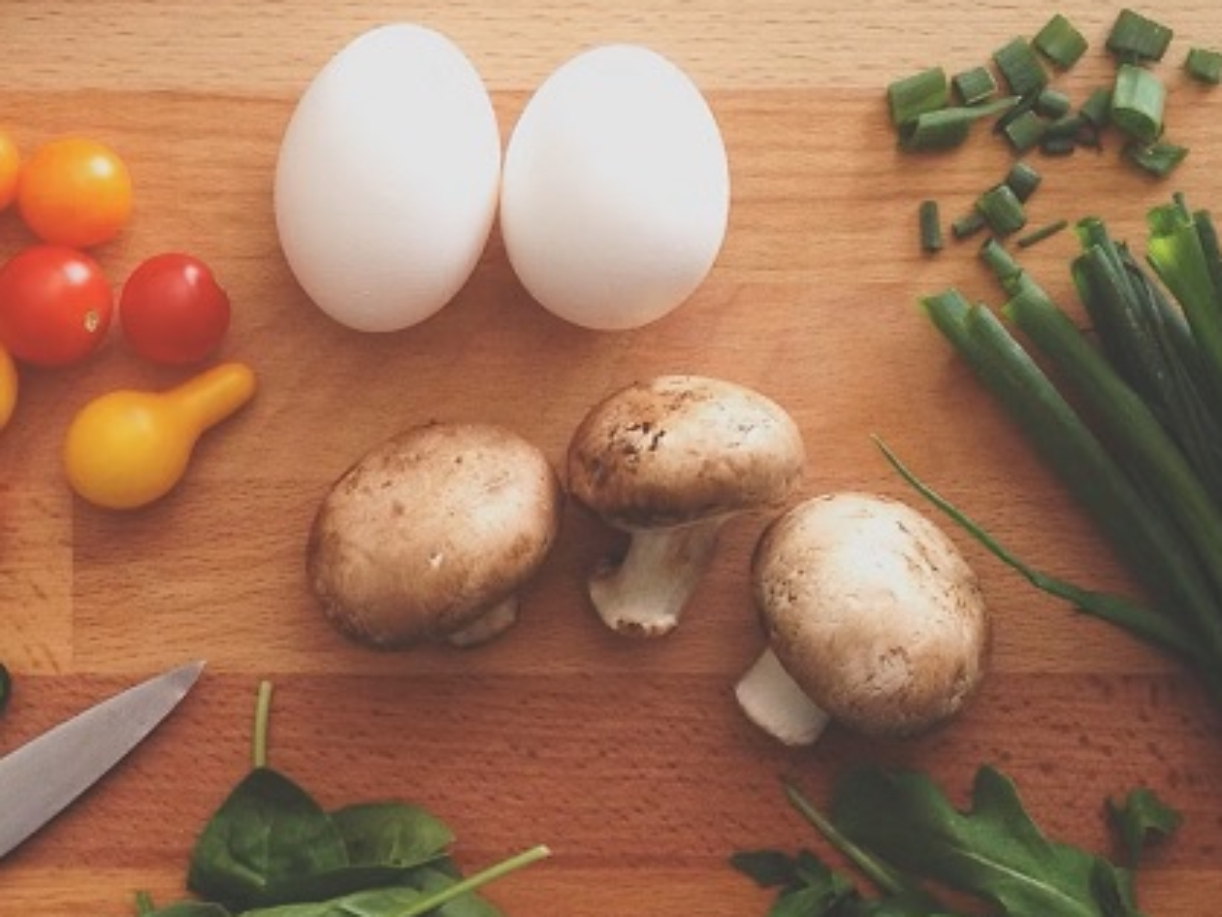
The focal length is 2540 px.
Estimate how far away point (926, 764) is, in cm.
50.5
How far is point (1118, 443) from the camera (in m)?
0.50
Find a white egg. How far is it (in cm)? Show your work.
Location: (388, 179)
Opposite edges: (365, 330), (414, 24)
Size in the image = sqrt((414 - 365)^2 + (330 - 24)^2) = 310 px
Physical size: about 5.7 cm
Distance from the camera = focal length * physical size / size in the image = 2540 * 5.7 / 310 = 46.7 cm
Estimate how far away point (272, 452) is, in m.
0.50
